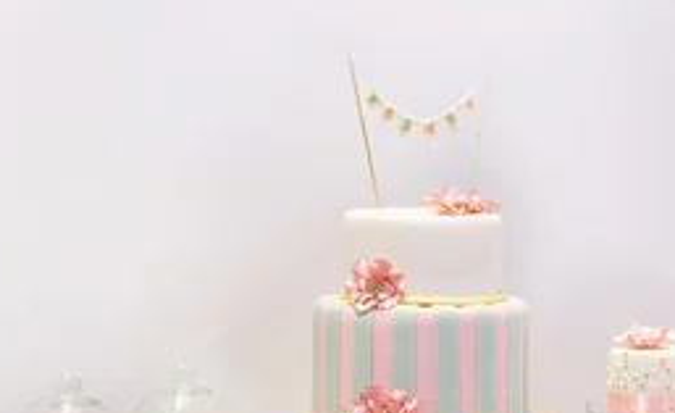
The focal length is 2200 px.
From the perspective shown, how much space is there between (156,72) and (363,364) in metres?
0.79

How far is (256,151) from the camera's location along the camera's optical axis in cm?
436

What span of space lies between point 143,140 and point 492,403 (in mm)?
916

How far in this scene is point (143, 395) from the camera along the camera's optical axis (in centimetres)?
438

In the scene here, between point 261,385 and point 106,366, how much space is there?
1.02 feet

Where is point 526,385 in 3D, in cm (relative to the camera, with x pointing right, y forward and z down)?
(35, 405, 33)

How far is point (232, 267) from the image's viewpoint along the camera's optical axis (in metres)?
4.36

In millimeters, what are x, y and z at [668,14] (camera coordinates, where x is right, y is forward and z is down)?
(653, 4333, -378)

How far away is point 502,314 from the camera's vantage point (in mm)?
3956

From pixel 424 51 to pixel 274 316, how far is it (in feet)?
1.98

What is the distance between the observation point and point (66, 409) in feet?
13.8

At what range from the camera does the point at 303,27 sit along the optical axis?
4.35 meters

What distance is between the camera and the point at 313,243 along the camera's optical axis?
4357 mm

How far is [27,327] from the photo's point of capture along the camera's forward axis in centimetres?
438

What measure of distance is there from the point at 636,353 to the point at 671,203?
39 cm

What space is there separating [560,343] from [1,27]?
1.27m

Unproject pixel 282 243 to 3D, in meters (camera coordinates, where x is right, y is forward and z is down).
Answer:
(-0.11, 4.36, 0.07)

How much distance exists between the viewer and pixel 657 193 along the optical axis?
4.34 meters
